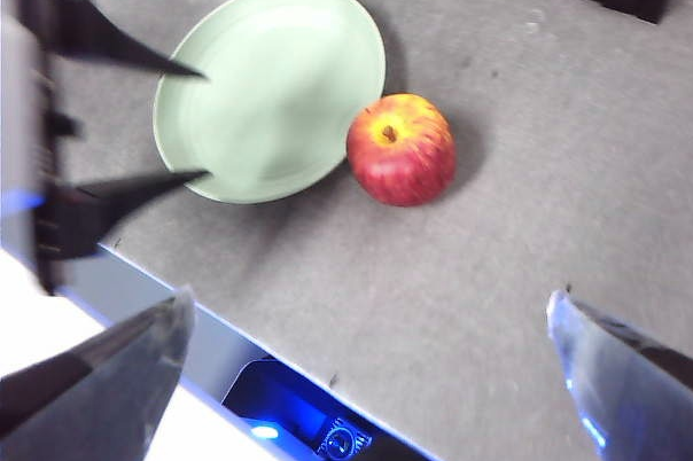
[request] Say whether the apple near (400, 149) is less than 0.11 metres from the pincer tips. Answer yes or no.
[reply] No.
